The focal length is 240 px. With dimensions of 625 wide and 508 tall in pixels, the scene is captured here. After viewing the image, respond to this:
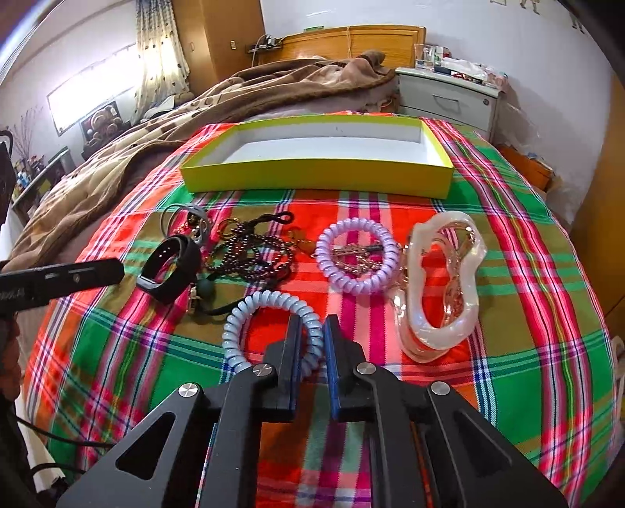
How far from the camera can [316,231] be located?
7.09 inches

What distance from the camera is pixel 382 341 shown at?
12.0cm

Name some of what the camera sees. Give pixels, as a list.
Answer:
- plaid cloth [527,313]
- black band [170,266]

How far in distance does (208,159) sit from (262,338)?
0.832ft

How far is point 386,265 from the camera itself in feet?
0.452

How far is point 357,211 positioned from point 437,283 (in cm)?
8.7

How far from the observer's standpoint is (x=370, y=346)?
0.119 meters

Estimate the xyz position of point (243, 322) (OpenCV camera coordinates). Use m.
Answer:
(-0.039, 0.035, 0.132)

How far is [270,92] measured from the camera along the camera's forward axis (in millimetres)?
585

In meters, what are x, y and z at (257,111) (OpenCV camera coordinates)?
(-0.143, -0.407, 0.547)

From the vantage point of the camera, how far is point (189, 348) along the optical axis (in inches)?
4.95

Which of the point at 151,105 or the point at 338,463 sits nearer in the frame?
the point at 338,463

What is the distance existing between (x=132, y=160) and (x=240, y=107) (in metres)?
0.324

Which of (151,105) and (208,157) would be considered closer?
(208,157)

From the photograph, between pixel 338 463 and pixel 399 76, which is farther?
pixel 399 76

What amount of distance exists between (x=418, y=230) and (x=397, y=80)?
0.990m

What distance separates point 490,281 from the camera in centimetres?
13.3

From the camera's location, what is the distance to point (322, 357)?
0.374 feet
